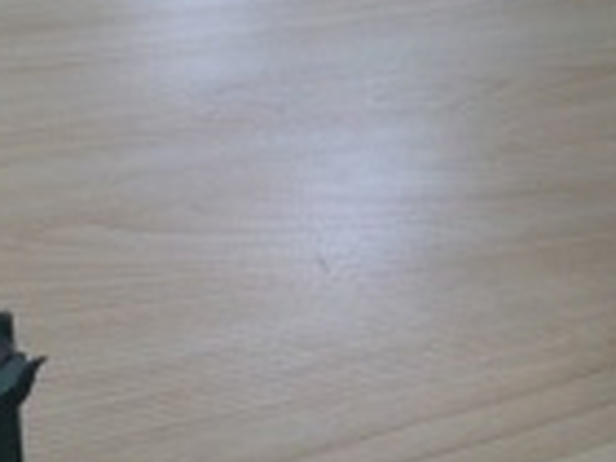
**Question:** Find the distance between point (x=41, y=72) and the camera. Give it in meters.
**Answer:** 0.36 meters

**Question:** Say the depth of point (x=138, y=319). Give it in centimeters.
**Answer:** 25 centimeters

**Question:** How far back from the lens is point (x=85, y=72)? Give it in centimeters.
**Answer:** 36 centimeters

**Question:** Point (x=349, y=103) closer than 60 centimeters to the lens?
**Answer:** Yes

